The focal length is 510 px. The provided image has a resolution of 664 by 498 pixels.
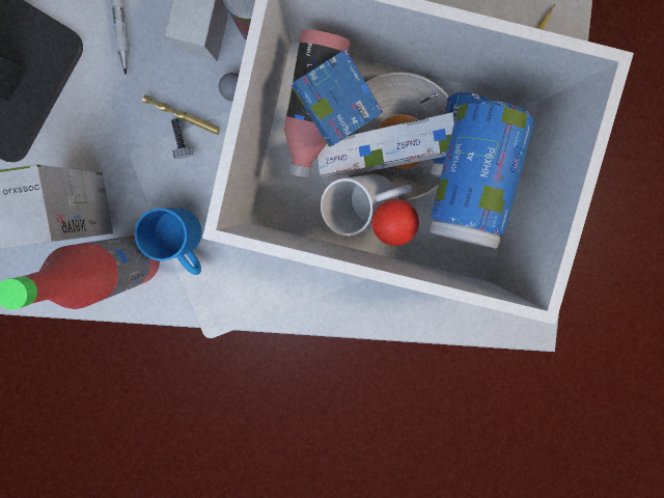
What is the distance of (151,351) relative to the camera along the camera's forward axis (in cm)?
169.2

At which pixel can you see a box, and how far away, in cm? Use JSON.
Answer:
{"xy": [387, 146], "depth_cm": 64.9}

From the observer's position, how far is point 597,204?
1637 millimetres

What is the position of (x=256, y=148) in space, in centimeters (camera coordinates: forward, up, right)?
(68.6, 13.4, -10.1)

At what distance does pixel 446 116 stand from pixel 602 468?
5.262 feet

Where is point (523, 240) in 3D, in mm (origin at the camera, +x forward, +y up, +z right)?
(684, 12, 256)

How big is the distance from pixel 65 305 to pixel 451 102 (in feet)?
1.756

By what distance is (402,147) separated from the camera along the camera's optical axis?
643 mm

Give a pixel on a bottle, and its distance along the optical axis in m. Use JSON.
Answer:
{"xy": [81, 275], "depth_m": 0.572}

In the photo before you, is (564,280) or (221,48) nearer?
(564,280)

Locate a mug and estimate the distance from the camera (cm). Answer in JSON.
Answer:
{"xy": [169, 236], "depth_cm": 77.8}

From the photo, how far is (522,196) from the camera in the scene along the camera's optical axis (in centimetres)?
72.7

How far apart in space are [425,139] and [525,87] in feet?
0.610

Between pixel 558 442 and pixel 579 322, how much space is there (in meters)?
0.411

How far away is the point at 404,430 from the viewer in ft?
5.602

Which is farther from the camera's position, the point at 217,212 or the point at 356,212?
the point at 356,212

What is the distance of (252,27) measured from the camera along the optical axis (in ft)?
1.775

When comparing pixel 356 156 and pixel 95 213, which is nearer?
pixel 356 156

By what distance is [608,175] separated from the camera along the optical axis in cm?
162.9

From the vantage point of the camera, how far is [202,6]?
0.680 meters
